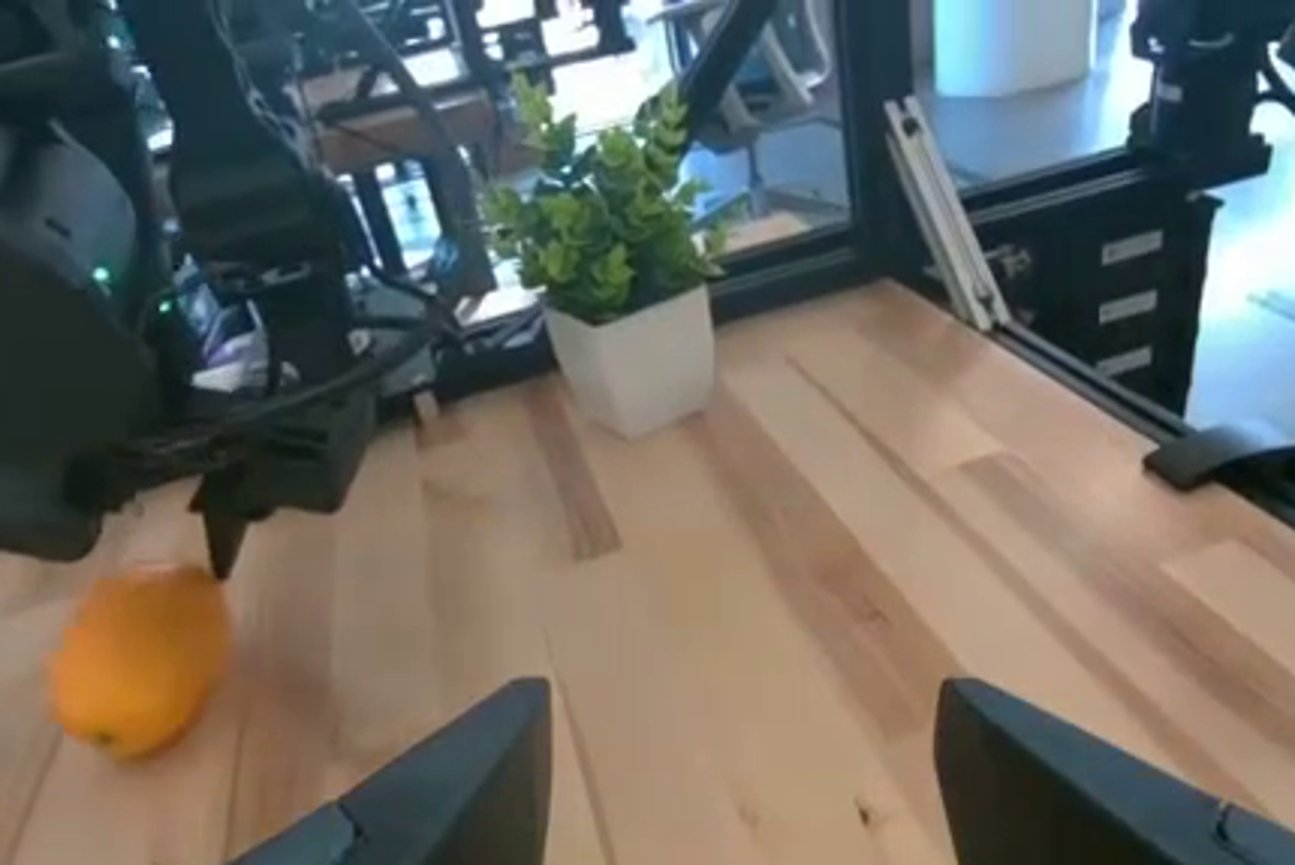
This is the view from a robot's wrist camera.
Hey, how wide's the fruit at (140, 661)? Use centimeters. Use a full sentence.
The real-world width of the fruit at (140, 661) is close to 5.5 cm.

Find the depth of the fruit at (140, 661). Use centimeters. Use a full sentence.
The picture puts the fruit at (140, 661) at a depth of 35.2 cm.

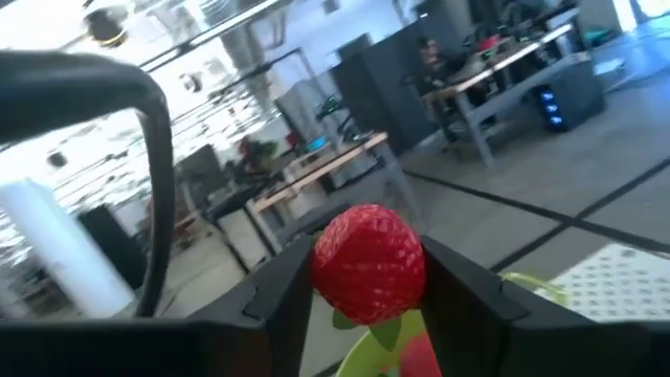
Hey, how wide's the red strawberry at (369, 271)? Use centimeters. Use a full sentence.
The real-world width of the red strawberry at (369, 271) is close to 3.1 cm.

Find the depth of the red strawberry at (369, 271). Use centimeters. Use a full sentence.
The picture puts the red strawberry at (369, 271) at a depth of 8.7 cm.

